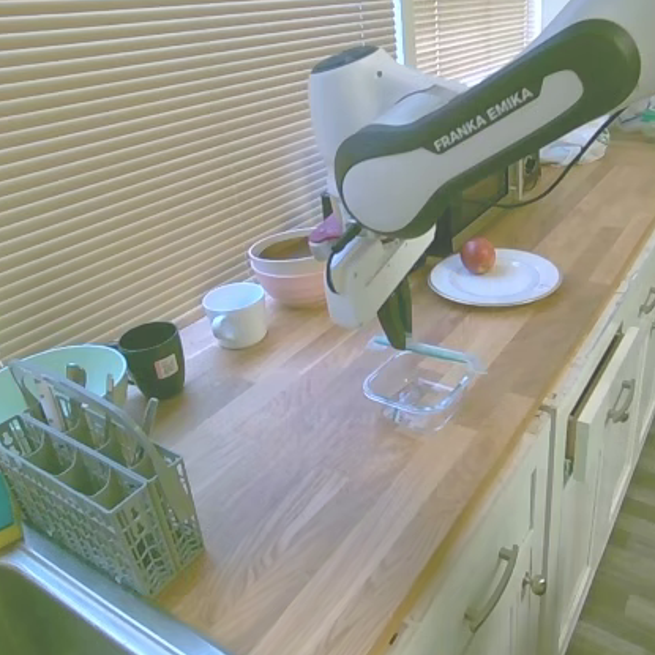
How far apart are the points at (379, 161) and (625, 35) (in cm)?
19.3
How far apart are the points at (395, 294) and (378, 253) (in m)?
0.079
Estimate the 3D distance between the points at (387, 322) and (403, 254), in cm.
9.2
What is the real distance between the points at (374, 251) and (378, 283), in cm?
3.7
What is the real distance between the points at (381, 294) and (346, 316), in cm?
5.4
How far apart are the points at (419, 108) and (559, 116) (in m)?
0.146
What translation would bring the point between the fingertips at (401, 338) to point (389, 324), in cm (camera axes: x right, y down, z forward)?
-1.5, -1.9, -2.7
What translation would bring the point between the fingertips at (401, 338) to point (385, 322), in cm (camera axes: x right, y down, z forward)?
-1.9, -2.1, -2.7
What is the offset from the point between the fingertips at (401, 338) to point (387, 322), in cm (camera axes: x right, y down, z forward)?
-1.7, -2.1, -2.8
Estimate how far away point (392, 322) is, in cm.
74.4
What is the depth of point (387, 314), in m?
0.736
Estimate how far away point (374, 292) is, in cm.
66.3
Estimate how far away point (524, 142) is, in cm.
43.6
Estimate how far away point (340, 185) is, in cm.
51.0
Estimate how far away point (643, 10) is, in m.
0.390
